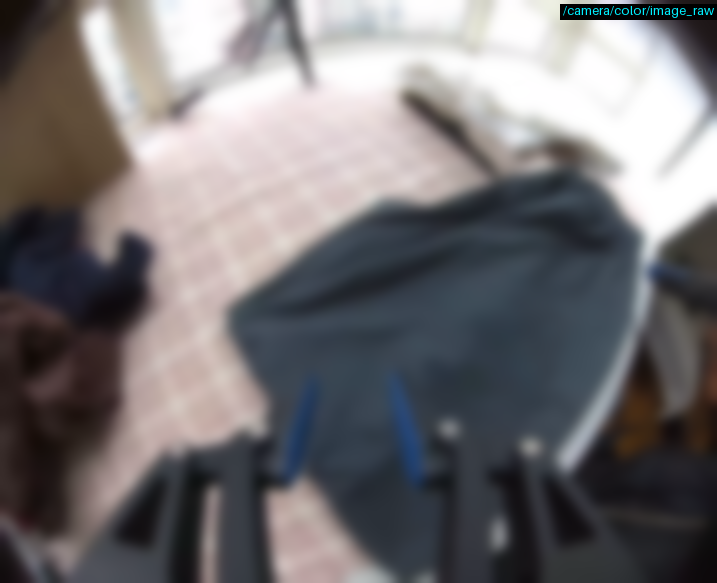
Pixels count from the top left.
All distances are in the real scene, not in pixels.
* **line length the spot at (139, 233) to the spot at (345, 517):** 32.8 cm
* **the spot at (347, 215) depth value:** 23.2 cm
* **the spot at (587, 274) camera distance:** 20.2 cm
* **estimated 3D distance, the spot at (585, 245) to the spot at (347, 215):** 25.0 cm
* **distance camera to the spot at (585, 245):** 20.9 cm
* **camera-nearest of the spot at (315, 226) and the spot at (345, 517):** the spot at (345, 517)
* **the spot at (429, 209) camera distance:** 21.5 cm
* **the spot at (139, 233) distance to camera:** 22.4 cm
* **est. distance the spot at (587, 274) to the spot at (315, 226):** 27.0 cm
